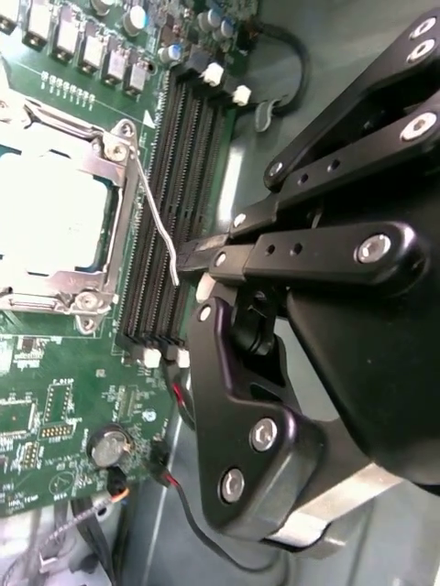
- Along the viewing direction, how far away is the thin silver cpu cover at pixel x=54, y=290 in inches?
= 6.1
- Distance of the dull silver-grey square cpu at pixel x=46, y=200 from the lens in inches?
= 5.7
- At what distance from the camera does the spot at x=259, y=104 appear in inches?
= 7.7
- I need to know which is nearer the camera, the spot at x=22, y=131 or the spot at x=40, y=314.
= spot at x=22, y=131
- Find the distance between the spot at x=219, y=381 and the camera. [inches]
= 3.6
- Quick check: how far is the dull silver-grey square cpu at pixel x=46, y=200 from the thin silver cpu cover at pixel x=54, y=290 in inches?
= 1.5
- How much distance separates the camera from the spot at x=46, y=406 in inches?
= 6.7
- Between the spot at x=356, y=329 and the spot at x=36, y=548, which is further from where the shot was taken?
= spot at x=36, y=548
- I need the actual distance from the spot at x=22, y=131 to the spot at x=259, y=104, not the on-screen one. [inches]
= 4.7
